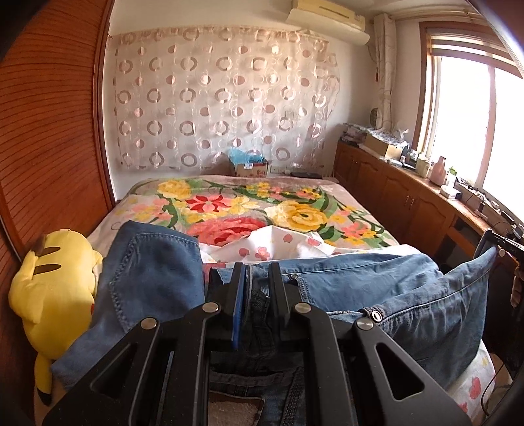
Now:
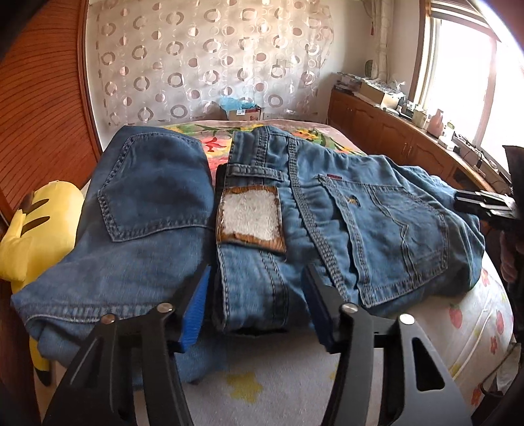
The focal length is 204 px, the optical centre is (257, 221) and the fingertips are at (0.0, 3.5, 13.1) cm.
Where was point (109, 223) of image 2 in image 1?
[122, 318]
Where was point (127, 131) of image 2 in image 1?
[132, 227]
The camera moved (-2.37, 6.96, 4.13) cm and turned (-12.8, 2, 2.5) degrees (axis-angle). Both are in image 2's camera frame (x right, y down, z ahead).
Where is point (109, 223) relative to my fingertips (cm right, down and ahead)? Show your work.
Match in image 1: (122, 318)
Lens distortion: too large to triangulate
Estimated depth ≈ 13.9 cm
Right of the camera ≈ -12.5 cm
Down from the camera ≈ 0.2 cm
From the fingertips = (right, down, depth) − fingertips = (-12.5, 0.2, 13.9) − (0.0, 3.5, 13.1) = (-12.5, -3.3, 0.8) cm
Between the fingers? no
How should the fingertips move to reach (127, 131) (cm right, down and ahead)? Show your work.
Match in image 1: (132, 227)
Lens distortion: too large to triangulate
Estimated depth ≈ 19.4 cm
Right of the camera ≈ -16.0 cm
Down from the camera ≈ -11.0 cm
From the fingertips = (right, down, depth) − fingertips = (-16.0, -11.0, 19.4) − (0.0, 3.5, 13.1) = (-16.0, -14.5, 6.3) cm
Between the fingers? no
